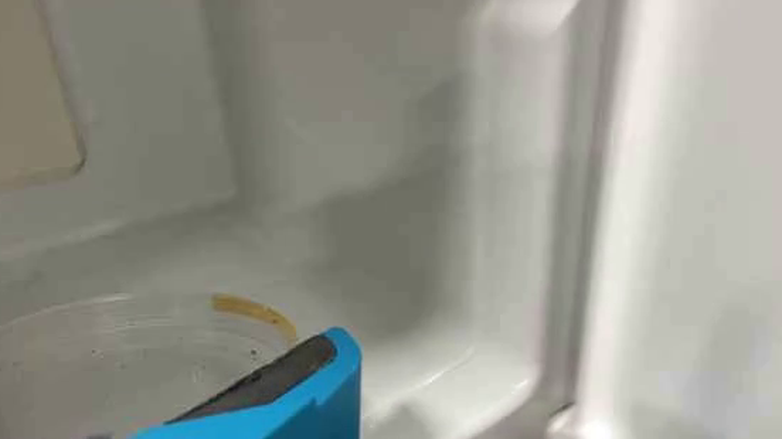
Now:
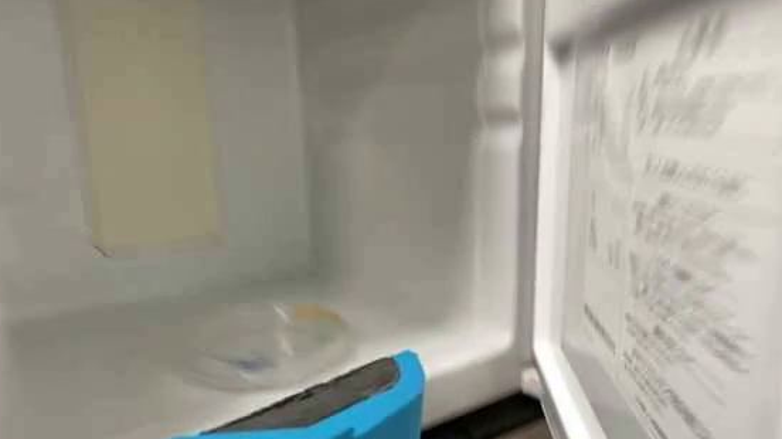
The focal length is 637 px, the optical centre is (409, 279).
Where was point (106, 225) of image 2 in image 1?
out of view
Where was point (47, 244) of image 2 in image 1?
out of view
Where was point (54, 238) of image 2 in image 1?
out of view
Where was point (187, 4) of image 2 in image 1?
out of view
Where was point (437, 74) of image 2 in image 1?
out of view
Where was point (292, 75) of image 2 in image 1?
out of view
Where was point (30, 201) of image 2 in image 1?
out of view
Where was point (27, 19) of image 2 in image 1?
out of view
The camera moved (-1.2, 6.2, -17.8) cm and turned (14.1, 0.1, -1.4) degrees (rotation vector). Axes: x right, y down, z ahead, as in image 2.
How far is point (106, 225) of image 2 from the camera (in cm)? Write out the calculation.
In image 1: out of view, so can't triangulate
Depth by eye ≈ 51.6 cm
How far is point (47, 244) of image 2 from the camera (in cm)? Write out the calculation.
In image 1: out of view, so can't triangulate
Depth by eye ≈ 49.7 cm
